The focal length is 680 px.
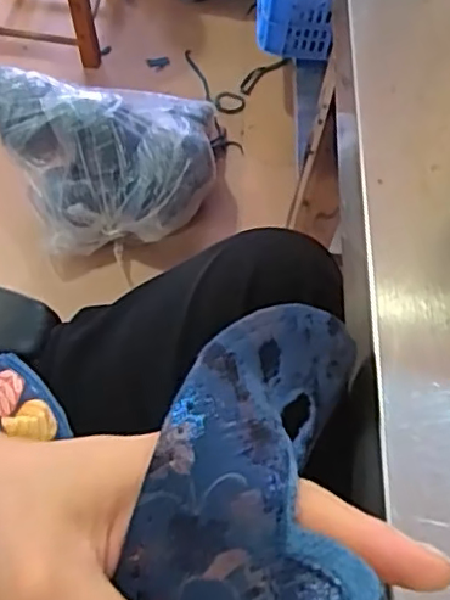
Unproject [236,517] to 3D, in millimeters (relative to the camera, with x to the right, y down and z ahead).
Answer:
(3, 56, 203)

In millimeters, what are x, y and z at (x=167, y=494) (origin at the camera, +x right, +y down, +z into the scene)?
(-16, 51, 203)

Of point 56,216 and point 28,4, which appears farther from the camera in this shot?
point 28,4

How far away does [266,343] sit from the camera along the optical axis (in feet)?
0.848

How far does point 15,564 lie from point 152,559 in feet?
0.120

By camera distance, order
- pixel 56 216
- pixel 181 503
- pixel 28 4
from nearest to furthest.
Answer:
1. pixel 181 503
2. pixel 56 216
3. pixel 28 4

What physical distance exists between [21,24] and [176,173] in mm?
684

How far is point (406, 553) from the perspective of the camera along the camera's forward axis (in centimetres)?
20.4

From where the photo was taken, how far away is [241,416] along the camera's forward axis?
221mm

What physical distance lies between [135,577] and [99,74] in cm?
139.0

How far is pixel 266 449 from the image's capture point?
0.709 ft

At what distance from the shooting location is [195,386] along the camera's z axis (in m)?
0.220

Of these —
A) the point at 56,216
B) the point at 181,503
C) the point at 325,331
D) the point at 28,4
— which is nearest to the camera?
the point at 181,503

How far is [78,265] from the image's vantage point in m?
1.232

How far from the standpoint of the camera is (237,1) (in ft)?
5.349

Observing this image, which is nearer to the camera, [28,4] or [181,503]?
[181,503]

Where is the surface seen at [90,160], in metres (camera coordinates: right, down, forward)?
(-0.229, -0.240, 1.119)

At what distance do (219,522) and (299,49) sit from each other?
1.218 meters

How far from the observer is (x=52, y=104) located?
1084 mm

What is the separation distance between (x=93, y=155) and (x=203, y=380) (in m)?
0.954

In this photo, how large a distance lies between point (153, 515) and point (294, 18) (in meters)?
1.166

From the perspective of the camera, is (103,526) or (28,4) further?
(28,4)

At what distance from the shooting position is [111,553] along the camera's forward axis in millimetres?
209
